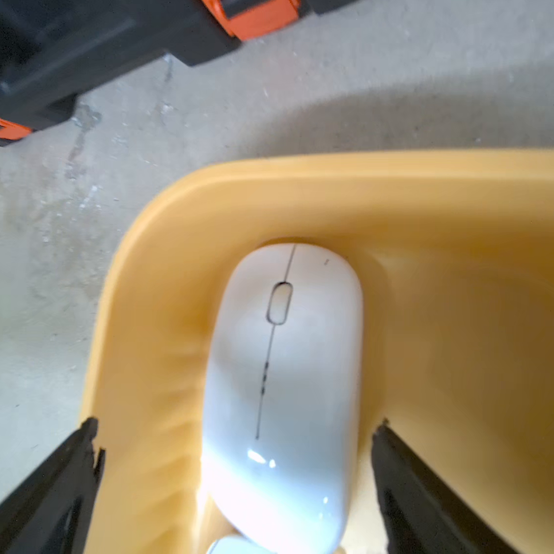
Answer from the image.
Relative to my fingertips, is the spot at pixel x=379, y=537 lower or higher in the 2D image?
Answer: In the 2D image, the spot at pixel x=379, y=537 appears lower than the fingertips.
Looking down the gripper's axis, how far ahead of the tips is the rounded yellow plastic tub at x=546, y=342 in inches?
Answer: 0.8 inches along the approach axis.
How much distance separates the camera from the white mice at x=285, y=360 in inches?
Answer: 4.6 inches from the camera.
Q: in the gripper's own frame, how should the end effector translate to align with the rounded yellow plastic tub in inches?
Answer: Move 3.9 inches to the right and 0.8 inches up.
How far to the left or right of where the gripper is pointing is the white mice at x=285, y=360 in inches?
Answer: That's 0.8 inches to the right.
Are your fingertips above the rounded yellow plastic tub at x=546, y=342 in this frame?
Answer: No.
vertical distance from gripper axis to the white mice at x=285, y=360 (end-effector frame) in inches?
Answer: Should be 0.2 inches up.
